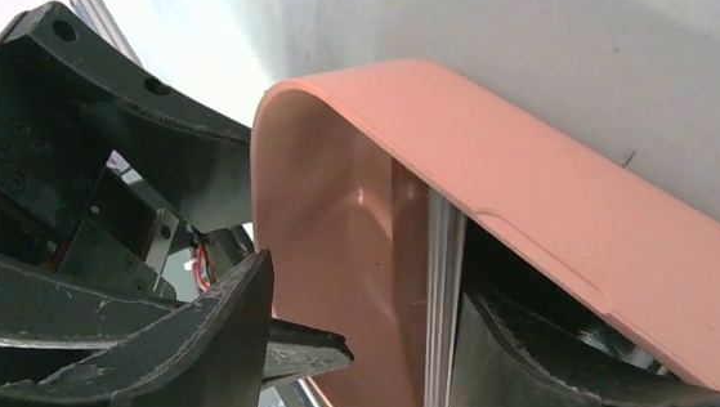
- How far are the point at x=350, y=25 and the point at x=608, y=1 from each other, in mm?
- 90 mm
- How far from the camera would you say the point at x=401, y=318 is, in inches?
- 7.1 in
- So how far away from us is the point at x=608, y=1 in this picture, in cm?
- 10.4 cm
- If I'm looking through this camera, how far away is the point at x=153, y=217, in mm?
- 224 mm
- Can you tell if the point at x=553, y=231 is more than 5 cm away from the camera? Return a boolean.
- True
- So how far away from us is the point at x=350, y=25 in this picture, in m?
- 0.177 m
